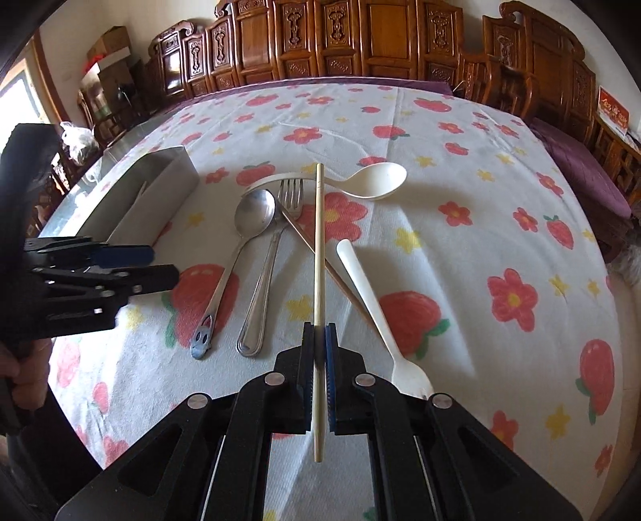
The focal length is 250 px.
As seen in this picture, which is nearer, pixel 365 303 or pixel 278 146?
pixel 365 303

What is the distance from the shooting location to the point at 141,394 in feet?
0.48

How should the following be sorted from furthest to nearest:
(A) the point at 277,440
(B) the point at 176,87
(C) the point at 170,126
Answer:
(B) the point at 176,87 → (C) the point at 170,126 → (A) the point at 277,440

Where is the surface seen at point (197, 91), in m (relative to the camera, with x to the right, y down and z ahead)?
(-0.799, -1.177, 1.153)

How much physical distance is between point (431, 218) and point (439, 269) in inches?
2.25

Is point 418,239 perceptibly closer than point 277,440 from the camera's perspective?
No

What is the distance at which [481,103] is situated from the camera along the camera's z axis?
18.31 inches

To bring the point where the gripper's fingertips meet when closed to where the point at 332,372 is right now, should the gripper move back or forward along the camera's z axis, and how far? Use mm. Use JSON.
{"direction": "back", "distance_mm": 46}

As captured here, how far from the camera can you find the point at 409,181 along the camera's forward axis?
0.24 m

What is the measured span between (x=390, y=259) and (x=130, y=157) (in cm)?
67.7

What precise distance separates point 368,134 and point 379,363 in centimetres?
29.9

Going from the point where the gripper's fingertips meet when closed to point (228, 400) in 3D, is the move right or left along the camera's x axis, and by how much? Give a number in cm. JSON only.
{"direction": "left", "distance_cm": 3.3}

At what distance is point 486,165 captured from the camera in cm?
25.1

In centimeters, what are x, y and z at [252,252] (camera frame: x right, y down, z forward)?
(-5.8, -1.6, 21.1)

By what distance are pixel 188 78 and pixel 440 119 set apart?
165.3 centimetres

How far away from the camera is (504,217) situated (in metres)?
0.20

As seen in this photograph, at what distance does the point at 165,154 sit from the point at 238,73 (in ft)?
4.07

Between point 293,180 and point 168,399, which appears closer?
point 168,399

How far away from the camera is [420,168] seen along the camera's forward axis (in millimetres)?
253

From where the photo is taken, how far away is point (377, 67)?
2.755 feet

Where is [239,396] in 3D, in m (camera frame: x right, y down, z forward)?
(-0.025, 0.040, 0.069)

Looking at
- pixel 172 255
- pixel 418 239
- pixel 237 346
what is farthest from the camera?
pixel 172 255

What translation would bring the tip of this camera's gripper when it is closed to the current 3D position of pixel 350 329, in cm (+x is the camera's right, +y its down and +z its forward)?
(2.0, 0.4, 3.4)

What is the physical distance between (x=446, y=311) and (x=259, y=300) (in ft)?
0.46

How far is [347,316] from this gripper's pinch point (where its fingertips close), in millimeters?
44

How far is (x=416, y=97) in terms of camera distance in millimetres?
398

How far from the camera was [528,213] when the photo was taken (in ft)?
0.66
